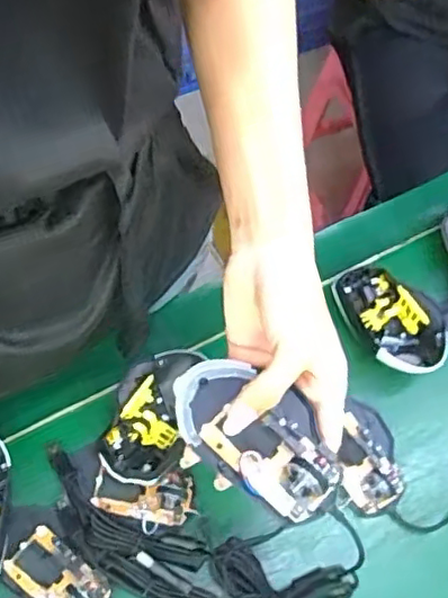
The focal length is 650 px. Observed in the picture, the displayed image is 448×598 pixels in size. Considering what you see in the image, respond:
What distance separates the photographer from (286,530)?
0.529 meters

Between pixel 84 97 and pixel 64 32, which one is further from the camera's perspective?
pixel 84 97

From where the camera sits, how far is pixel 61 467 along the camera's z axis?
0.526 meters

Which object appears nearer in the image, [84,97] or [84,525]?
[84,97]

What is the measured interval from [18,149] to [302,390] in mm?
216

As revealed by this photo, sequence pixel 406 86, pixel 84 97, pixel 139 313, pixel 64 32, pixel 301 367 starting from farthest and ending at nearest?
1. pixel 406 86
2. pixel 139 313
3. pixel 301 367
4. pixel 84 97
5. pixel 64 32

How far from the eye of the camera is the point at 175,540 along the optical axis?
1.650 ft

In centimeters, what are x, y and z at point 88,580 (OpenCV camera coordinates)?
(-10.5, 21.8, 48.7)

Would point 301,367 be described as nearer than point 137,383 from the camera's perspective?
Yes

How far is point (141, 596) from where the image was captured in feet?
1.596

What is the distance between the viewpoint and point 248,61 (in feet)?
1.287

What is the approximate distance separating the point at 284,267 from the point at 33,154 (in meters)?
0.159

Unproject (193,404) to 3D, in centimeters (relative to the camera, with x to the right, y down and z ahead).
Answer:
(-2.0, 6.7, 40.4)

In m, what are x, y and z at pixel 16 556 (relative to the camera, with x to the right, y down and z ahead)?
(-0.162, 0.202, 0.490)

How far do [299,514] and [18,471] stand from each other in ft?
0.878

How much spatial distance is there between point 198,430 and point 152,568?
158 millimetres

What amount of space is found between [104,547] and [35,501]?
0.228 feet

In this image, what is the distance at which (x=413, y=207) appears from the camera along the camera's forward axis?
689 mm

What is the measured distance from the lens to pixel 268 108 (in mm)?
393

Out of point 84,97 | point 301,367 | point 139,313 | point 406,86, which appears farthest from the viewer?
point 406,86

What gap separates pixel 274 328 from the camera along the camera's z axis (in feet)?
1.287

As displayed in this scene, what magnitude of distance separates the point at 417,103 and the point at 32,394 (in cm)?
67.2

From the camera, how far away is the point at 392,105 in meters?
0.956
